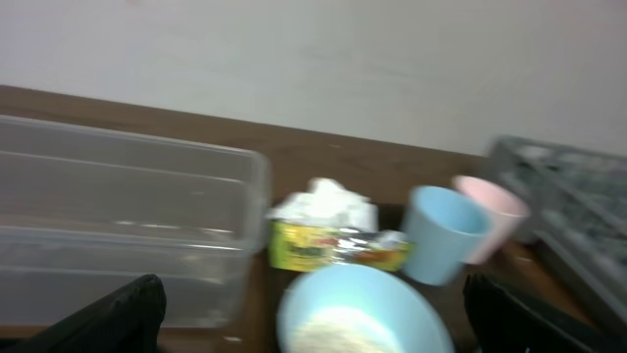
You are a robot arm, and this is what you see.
### Could you estimate how far the light-blue cup at (454, 239) is from the camera? Roughly is fine.
285 mm

### What forward distance along the gripper's axis separates the fingertips from the pale pink cup at (495, 195)? Roughly is fine.
259 mm

### Could you tell me how far to the left or right the light-blue cup at (454, 239) is from the fingers? Roughly is fine.
124 mm right

### Is it a move to the right to line the TCP up with the pale pink cup at (495, 195)? Yes or no?
yes

